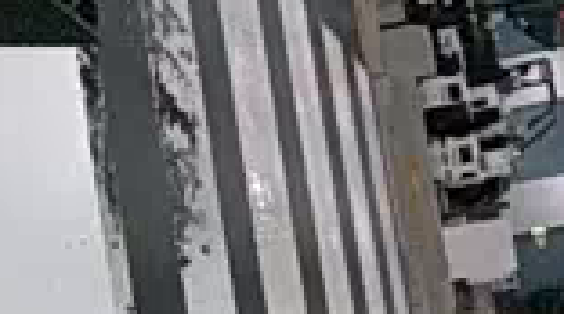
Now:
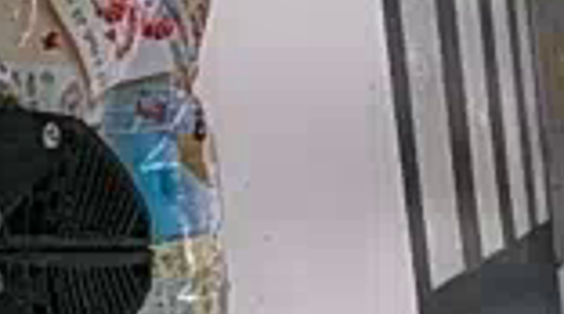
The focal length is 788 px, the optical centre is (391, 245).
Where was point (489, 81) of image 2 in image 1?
[341, 206]
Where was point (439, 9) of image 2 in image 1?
[283, 142]
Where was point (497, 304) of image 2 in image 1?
out of view
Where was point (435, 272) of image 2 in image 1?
out of view
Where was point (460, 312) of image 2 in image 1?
out of view
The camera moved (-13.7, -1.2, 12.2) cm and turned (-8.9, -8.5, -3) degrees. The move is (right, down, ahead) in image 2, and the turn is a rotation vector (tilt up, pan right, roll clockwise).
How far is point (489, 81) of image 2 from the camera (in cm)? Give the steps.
Match in image 1: (341, 206)
Lens distortion: small
Without the rotation = (341, 206) rotated by (8.9, 8.5, 3) degrees = (464, 81)
Parallax in x = 464 - 489 = -25 px
Pixels from centre = 464 - 391 = 73 px
Depth = (focal length * move right - pixels from centre * move ahead) / parallax = (788 * (-13.7) - 73 * 12.2) / (-25) = (-10795.6 - 890.6) / (-25) = -11686.2 / (-25) = 467.4 cm
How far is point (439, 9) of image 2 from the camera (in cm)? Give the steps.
Match in image 1: (283, 142)
Lens distortion: small
Without the rotation = (283, 142) rotated by (8.9, 8.5, 3) degrees = (408, 13)
Parallax in x = 408 - 439 = -31 px
Pixels from centre = 408 - 391 = 17 px
Depth = (focal length * move right - pixels from centre * move ahead) / parallax = (788 * (-13.7) - 17 * 12.2) / (-31) = (-10795.6 - 207.4) / (-31) = -11003 / (-31) = 354.9 cm
